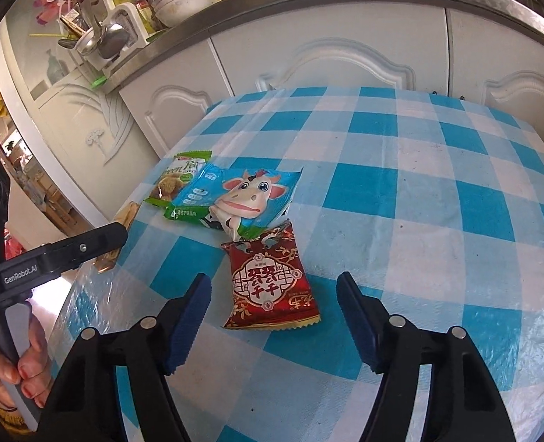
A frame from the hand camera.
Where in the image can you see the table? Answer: (441, 203)
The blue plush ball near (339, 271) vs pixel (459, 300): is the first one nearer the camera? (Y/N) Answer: I'd need a view that shows the blue plush ball, and this one doesn't.
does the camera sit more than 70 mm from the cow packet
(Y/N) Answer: Y.
